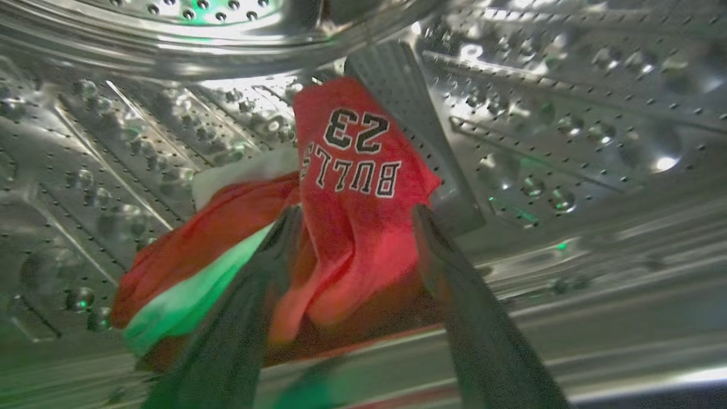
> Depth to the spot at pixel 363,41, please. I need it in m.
0.275 m.
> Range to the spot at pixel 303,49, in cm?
27.6 cm.
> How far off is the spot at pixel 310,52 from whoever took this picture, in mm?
277 mm.
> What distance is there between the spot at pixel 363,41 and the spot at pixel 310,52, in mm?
54 mm.
